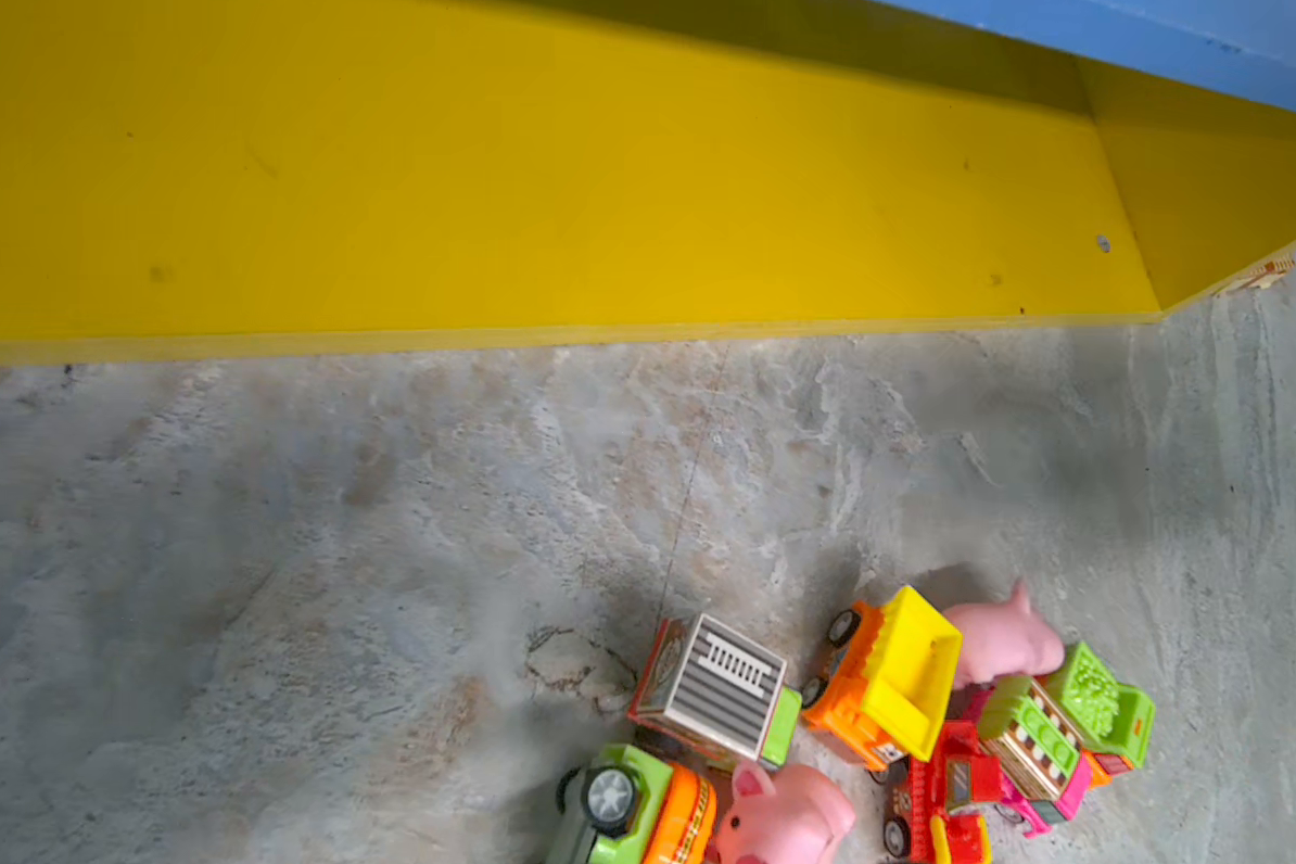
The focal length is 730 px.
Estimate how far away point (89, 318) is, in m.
0.16
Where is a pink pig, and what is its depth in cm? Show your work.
Position in the image: (788, 820)
Endpoints: (720, 826), (831, 858)
Size in the image = √((831 - 720)² + (858 - 826)²) = 116 px
Real size ≈ 3.0 cm
Depth = focal length · real size / size in the image = 730 · 3.0 / 116 = 18.9 cm
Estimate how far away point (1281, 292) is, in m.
0.47
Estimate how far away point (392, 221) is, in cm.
20.2
